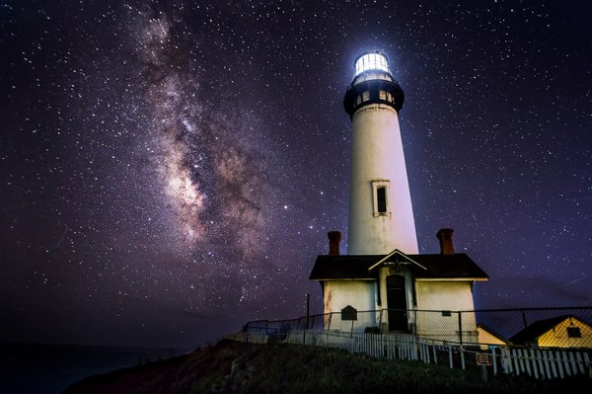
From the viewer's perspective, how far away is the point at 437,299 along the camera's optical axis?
17.2m

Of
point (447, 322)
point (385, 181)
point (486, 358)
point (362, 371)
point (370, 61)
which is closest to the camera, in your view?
point (486, 358)

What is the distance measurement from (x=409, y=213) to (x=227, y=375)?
14.3m

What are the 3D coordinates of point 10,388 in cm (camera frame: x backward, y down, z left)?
(-7262, 4037, 6025)

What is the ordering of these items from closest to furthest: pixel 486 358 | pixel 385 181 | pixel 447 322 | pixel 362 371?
1. pixel 486 358
2. pixel 362 371
3. pixel 447 322
4. pixel 385 181

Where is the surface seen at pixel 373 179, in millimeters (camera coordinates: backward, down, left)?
(-22562, -1164, -5075)

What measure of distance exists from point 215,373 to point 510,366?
532 inches

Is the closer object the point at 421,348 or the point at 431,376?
the point at 431,376

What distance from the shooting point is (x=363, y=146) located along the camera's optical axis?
78.5 ft

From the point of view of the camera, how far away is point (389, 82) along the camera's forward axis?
2581 centimetres

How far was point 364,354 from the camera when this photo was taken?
1313 centimetres

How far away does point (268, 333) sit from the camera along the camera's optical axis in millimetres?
20844

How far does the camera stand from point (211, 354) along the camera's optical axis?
73.9 ft

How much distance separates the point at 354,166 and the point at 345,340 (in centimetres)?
1272

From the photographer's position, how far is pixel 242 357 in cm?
1738

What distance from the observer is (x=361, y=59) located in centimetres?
2875

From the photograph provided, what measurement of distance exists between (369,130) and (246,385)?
695 inches

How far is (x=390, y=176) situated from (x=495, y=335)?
37.4ft

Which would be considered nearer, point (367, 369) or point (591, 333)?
point (367, 369)

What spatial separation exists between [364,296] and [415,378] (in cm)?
873

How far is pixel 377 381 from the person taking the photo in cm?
938

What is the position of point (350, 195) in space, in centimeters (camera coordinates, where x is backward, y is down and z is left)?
(-2336, -13, -372)

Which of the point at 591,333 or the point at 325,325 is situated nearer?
the point at 325,325
